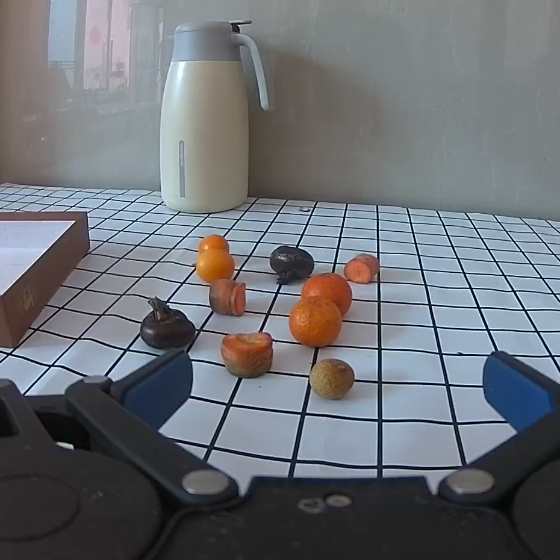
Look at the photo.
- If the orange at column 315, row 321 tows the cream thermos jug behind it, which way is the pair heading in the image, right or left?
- Right
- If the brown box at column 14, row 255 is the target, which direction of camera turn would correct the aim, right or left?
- Left
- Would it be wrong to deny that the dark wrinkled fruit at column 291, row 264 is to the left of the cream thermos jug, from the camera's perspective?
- No
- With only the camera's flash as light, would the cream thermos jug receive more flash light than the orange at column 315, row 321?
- No
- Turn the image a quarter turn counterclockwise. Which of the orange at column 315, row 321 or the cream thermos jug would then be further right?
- The orange
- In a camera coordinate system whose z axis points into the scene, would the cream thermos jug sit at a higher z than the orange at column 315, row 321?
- Yes
